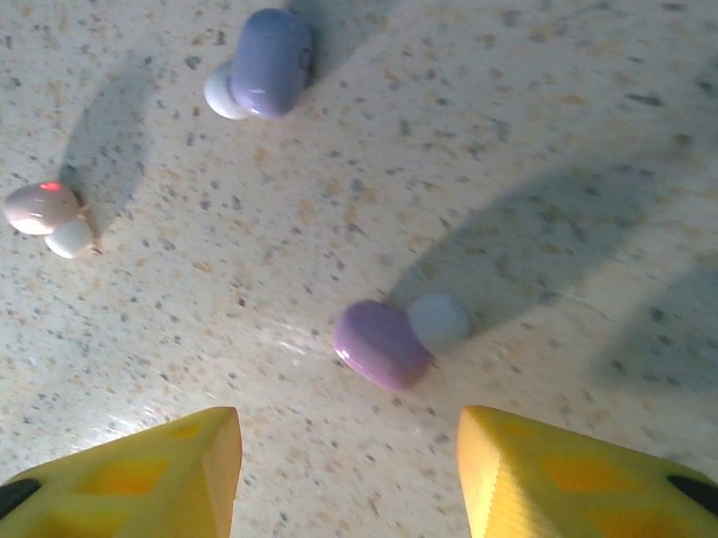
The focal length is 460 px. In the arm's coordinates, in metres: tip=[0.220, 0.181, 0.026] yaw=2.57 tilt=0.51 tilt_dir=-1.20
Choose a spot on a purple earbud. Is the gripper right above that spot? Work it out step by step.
Purple earbud: pixel (386, 343)
Going straight down, the gripper lands at: (379, 393)
Error right in the picture ~ 0.004 m
Error up in the picture ~ 0.014 m
Picture right, in the arm's axes = (cos(yaw), sin(yaw)) = (cos(2.57), sin(2.57)) = (-0.841, 0.541)
Picture up, in the arm's axes = (-sin(yaw), cos(yaw)) = (-0.541, -0.841)
Move = error right * picture right + error up * picture up = 0.004 * (-0.841, 0.541) + 0.014 * (-0.541, -0.841) = (-0.011, -0.010) m
New position = tip + move = (0.220, 0.181) + (-0.011, -0.010) = (0.209, 0.171) m
Length of the move = sqrt((-0.011)**2 + (-0.010)**2) = 0.015 m
Lined up (within 0.02 m)? 0.015 < 0.02, so yes
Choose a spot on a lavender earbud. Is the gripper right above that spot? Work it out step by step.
Lavender earbud: pixel (266, 64)
Going straight down, the gripper lands at: (379, 393)
Error right in the picture ~ -0.018 m
Error up in the picture ~ 0.072 m
Picture right, in the arm's axes = (cos(yaw), sin(yaw)) = (cos(2.57), sin(2.57)) = (-0.841, 0.541)
Picture up, in the arm's axes = (-sin(yaw), cos(yaw)) = (-0.541, -0.841)
Move = error right * picture right + error up * picture up = -0.018 * (-0.841, 0.541) + 0.072 * (-0.541, -0.841) = (-0.024, -0.070) m
New position = tip + move = (0.220, 0.181) + (-0.024, -0.070) = (0.196, 0.111) m
Length of the move = sqrt((-0.024)**2 + (-0.070)**2) = 0.074 m
Lined up (within 0.02 m)? 0.074 >= 0.02, so no
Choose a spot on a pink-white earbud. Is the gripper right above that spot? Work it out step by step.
Pink-white earbud: pixel (47, 213)
Going straight down, the gripper lands at: (379, 393)
Error right in the picture ~ -0.096 m
Error up in the picture ~ 0.042 m
Picture right, in the arm's axes = (cos(yaw), sin(yaw)) = (cos(2.57), sin(2.57)) = (-0.841, 0.541)
Picture up, in the arm's axes = (-sin(yaw), cos(yaw)) = (-0.541, -0.841)
Move = error right * picture right + error up * picture up = -0.096 * (-0.841, 0.541) + 0.042 * (-0.541, -0.841) = (0.058, -0.087) m
New position = tip + move = (0.220, 0.181) + (0.058, -0.087) = (0.278, 0.094) m
Length of the move = sqrt(0.058**2 + (-0.087)**2) = 0.105 m
Lined up (within 0.02 m)? 0.105 >= 0.02, so no
